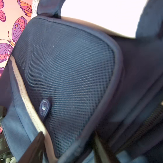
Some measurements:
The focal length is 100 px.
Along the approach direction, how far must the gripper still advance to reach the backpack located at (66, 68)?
Looks like 0.032 m.
